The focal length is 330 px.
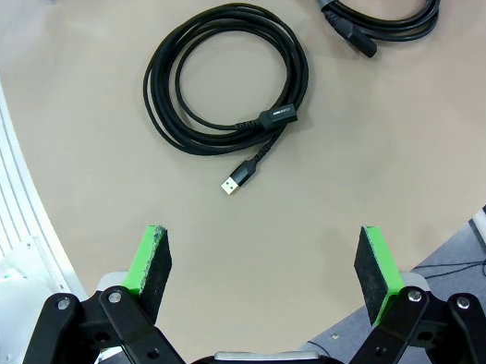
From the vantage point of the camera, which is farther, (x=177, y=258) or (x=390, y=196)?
(x=177, y=258)

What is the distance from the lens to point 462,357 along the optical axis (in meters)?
0.071

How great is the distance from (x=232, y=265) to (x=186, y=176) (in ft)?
0.307

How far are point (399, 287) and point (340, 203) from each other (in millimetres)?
203

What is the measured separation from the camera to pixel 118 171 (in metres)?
0.327

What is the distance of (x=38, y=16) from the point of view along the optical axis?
0.367 m

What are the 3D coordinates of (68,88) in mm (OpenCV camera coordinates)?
(-206, -109, 345)

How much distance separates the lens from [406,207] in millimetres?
286

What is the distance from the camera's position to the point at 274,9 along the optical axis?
317 mm

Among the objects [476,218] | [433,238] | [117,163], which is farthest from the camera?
[476,218]

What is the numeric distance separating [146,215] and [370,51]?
0.876 feet

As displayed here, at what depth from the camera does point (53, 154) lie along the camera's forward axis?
0.341m

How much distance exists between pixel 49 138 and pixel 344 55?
1.103ft

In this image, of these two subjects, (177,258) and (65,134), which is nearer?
(177,258)

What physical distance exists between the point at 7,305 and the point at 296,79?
487mm

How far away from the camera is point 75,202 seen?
13.05 inches

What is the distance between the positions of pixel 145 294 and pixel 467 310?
102mm

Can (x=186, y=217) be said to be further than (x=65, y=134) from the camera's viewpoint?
No

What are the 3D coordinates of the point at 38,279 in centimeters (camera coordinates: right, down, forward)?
(-34.4, 16.5, 47.3)

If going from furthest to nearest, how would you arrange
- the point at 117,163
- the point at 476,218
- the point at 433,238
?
the point at 476,218 → the point at 117,163 → the point at 433,238

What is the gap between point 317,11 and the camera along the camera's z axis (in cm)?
31.1

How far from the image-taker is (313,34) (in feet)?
1.016

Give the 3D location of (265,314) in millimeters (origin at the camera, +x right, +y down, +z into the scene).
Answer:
(21, 124, 296)
